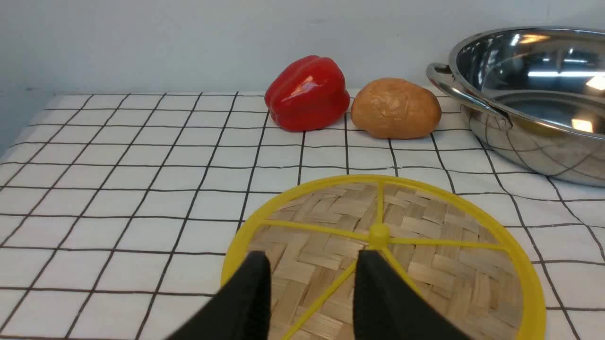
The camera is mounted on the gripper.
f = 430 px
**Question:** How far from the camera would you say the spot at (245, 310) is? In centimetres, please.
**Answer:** around 8 centimetres

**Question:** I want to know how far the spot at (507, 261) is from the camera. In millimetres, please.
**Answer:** around 296 millimetres

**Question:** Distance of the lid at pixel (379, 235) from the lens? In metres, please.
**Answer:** around 0.32 metres

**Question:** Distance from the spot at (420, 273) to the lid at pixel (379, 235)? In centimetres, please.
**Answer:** around 4 centimetres

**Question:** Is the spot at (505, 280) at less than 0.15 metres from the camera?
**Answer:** no

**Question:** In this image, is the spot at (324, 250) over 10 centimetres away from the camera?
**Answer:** yes

